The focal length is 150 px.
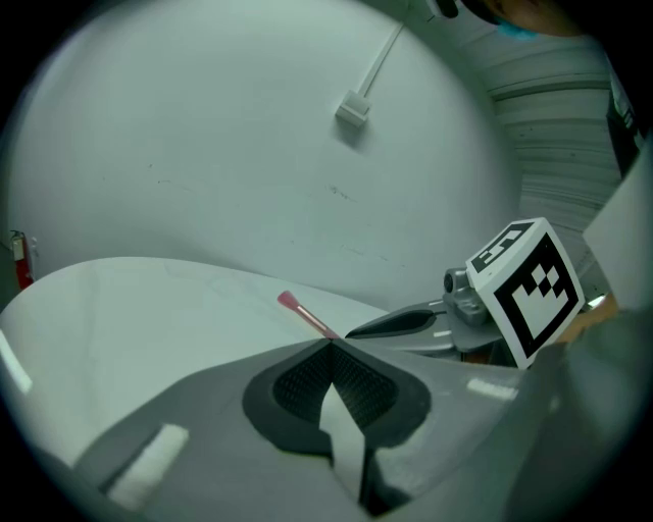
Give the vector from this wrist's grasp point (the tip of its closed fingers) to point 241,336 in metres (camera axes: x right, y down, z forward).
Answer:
(-0.149, 0.067, 0.105)

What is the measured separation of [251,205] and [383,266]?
0.49 m

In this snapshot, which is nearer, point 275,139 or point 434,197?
point 275,139

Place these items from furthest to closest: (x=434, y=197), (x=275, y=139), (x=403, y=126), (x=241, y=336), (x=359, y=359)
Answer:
(x=434, y=197), (x=403, y=126), (x=275, y=139), (x=241, y=336), (x=359, y=359)

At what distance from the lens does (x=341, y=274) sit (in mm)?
529

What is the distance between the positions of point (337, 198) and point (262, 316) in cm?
37.5

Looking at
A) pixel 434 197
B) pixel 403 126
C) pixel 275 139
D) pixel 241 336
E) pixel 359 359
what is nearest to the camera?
pixel 359 359

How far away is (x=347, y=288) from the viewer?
55.4 cm

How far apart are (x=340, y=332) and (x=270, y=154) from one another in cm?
48.8

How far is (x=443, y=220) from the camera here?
23.91 inches

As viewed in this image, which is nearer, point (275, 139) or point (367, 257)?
point (275, 139)

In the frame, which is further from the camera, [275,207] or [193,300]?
[275,207]

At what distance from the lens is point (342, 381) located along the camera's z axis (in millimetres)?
87

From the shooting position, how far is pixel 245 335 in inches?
8.72

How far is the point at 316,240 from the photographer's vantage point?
0.47 meters

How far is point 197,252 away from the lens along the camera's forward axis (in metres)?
0.37

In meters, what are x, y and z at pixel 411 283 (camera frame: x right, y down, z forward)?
(0.384, 0.100, 0.659)

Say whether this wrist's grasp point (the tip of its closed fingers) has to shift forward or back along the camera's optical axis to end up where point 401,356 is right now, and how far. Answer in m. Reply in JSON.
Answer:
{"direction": "back", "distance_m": 0.035}

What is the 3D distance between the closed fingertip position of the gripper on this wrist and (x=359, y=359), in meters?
0.04

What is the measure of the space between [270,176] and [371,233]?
36.3 cm

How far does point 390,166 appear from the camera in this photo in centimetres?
45.5

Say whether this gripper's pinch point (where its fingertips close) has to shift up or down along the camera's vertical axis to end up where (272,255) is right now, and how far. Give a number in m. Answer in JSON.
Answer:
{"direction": "up", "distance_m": 0.074}

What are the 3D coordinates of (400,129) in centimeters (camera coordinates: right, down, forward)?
(25.5, -47.2, 41.8)

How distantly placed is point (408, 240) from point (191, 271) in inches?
28.33

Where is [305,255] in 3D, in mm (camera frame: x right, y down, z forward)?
(-71, -21, 470)

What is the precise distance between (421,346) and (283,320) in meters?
0.27

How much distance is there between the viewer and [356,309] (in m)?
0.49
